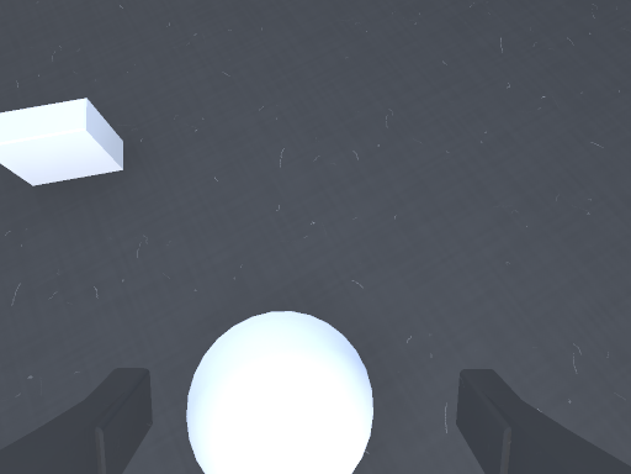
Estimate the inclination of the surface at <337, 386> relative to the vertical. 52 degrees
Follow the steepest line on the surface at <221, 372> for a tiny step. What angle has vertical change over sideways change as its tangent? 36 degrees
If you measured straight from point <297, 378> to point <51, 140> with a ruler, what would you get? 16.5 centimetres
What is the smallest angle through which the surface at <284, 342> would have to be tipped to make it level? 37 degrees
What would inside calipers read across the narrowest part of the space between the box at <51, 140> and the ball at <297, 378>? 11.9 centimetres
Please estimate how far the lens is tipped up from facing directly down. 21 degrees
